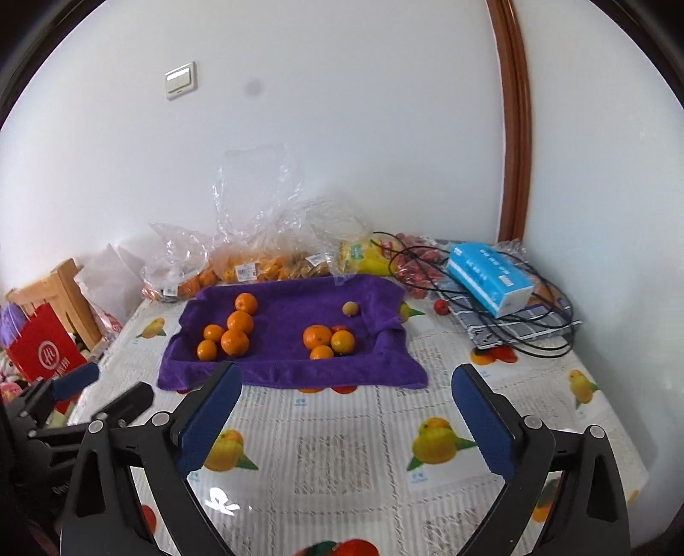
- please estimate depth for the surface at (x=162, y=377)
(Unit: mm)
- 314 millimeters.
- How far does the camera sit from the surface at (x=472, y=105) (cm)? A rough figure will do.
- 45 centimeters.
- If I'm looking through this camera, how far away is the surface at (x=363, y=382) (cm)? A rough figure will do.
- 32 centimeters.
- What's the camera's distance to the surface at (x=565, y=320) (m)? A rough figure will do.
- 0.35 meters.
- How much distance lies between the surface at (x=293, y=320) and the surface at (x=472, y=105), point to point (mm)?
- 622 millimeters.
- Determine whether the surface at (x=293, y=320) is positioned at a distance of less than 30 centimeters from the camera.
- No.
